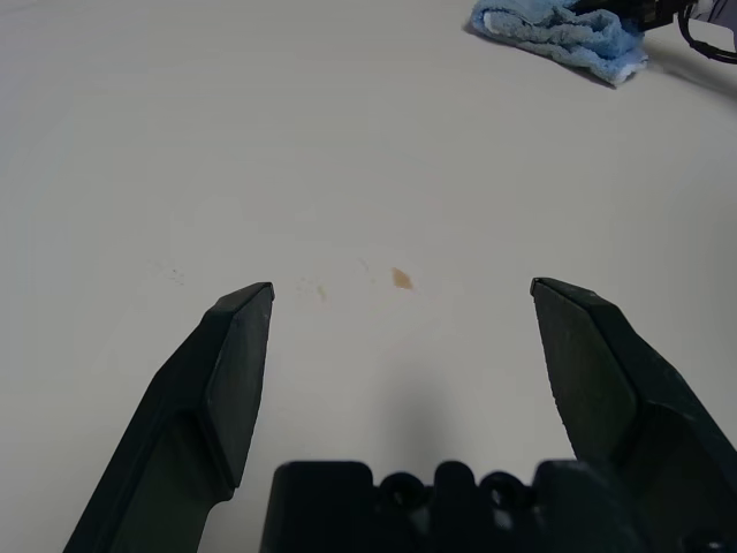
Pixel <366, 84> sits 40.6 cm from the camera.
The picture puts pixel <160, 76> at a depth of 36.0 cm.
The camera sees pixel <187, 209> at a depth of 26.4 cm.
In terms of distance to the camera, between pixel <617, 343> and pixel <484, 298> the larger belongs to pixel <484, 298>.
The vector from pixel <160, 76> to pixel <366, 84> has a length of 17.1 cm.
